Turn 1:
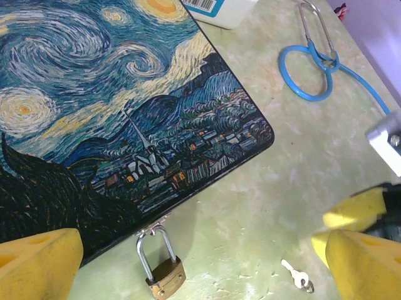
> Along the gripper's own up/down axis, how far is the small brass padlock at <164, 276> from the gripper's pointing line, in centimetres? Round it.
10 centimeters down.
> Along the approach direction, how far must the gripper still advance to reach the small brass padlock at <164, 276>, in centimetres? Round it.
5 centimeters ahead.
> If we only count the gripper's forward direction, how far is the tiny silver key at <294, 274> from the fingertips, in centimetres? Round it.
9 centimeters or so.
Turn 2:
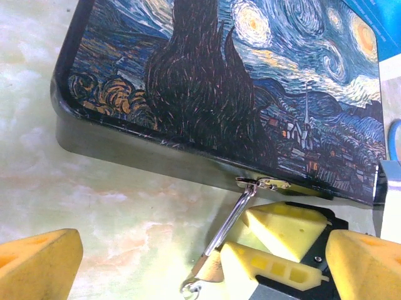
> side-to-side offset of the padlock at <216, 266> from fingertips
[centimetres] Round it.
From here, 1 centimeter right.
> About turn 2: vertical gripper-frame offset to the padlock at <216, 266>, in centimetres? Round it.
9 centimeters down in the wrist view.
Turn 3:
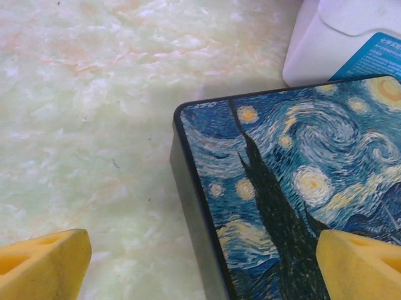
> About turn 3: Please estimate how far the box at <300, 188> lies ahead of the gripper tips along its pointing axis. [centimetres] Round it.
The box at <300, 188>: 8 centimeters.
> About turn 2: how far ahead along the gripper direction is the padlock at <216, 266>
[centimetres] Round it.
Approx. 5 centimeters.
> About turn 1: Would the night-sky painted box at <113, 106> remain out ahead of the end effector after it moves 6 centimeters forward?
yes
